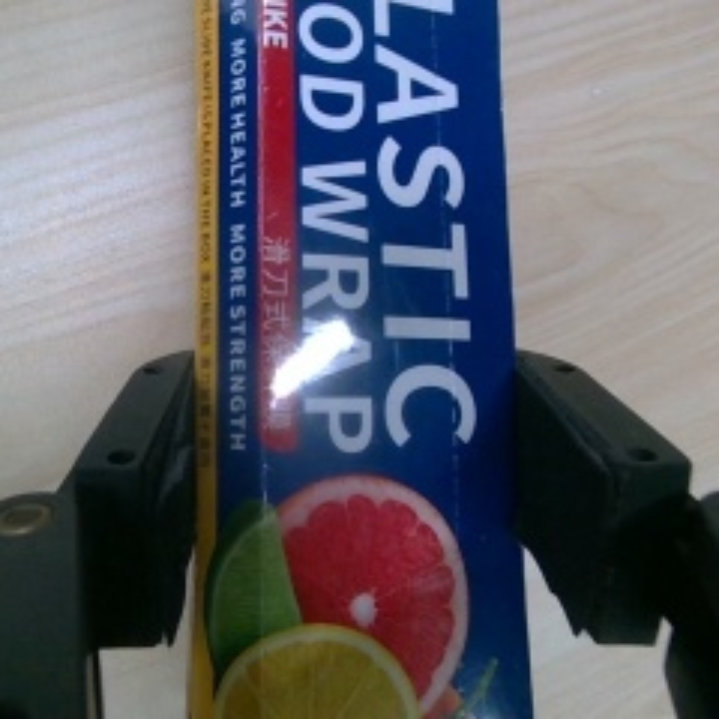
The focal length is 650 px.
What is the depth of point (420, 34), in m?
0.110
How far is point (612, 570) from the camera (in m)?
0.075
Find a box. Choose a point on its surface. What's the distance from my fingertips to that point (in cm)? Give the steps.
Where the fingertips would meet: pixel (346, 403), depth ≈ 11.4 cm
Box: pixel (358, 612), depth ≈ 8.2 cm
Forward = object depth - fingertip depth = 8.2 - 11.4 = -3.2 cm
Right of the fingertips ≈ -0.1 cm
Down from the fingertips ≈ 2.4 cm
Total distance = √(forward² + right² + down²) = √((-3.2)² + (-0.1)² + 2.4²) = 4.0 cm
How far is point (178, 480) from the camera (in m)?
0.083
